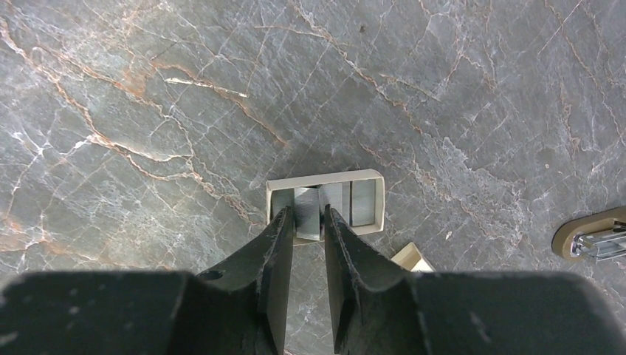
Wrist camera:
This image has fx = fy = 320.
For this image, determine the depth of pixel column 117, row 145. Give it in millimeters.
Roughly 134 mm
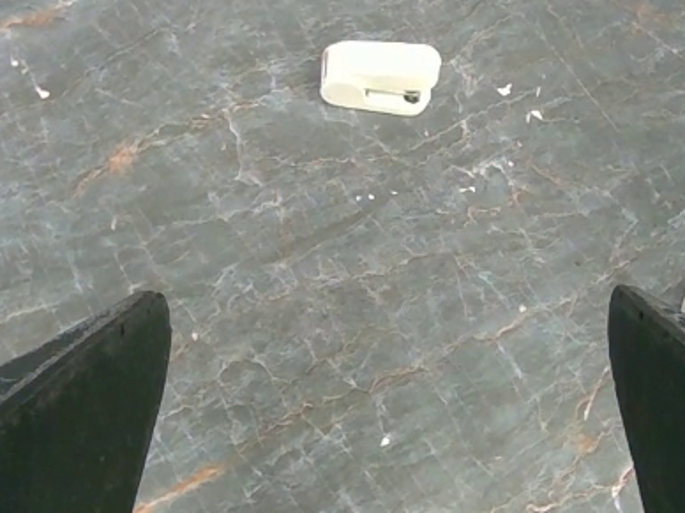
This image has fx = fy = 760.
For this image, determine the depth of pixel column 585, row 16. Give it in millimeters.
Roughly 500 mm
